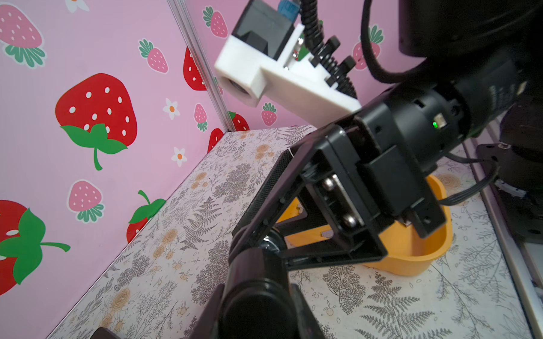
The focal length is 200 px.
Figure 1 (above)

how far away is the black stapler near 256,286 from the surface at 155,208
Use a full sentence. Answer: A straight line from the surface at 155,208 to the black stapler near 256,286 would be 65.0 cm long.
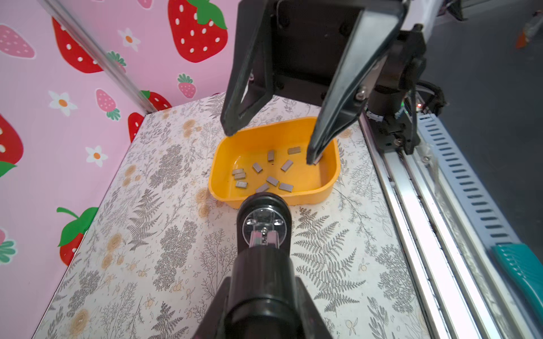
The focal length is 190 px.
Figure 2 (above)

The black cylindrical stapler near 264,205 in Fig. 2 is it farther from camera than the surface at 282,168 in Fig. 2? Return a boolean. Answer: False
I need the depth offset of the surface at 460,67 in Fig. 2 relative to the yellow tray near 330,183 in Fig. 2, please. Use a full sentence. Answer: The extra depth of the surface at 460,67 in Fig. 2 over the yellow tray near 330,183 in Fig. 2 is 11.6 cm.
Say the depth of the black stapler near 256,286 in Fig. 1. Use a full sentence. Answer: Relative to the camera, the black stapler near 256,286 in Fig. 1 sits at a depth of 6.7 cm.
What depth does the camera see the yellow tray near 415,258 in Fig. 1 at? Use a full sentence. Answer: The range from the camera to the yellow tray near 415,258 in Fig. 1 is 24.7 cm.
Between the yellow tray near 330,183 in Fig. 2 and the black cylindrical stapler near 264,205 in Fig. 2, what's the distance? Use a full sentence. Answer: The estimated distance from the black cylindrical stapler near 264,205 in Fig. 2 to the yellow tray near 330,183 in Fig. 2 is 20.7 cm.
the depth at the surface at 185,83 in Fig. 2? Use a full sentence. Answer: The estimated depth of the surface at 185,83 in Fig. 2 from the camera is 70.4 cm.
